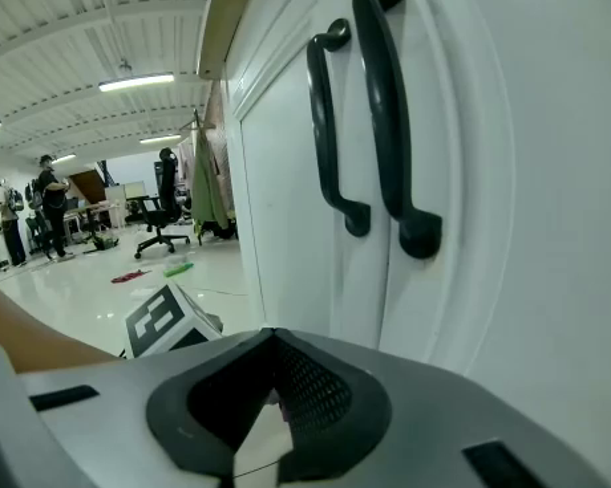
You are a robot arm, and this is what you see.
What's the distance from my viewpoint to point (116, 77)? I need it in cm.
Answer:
About 180.2 centimeters
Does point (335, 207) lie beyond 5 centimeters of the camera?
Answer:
Yes
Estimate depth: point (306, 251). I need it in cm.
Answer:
About 17.5 centimeters
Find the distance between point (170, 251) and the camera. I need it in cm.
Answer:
About 184.6 centimeters
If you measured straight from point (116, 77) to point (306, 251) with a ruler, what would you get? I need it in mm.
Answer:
About 4466 millimeters
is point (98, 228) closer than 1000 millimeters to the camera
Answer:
No
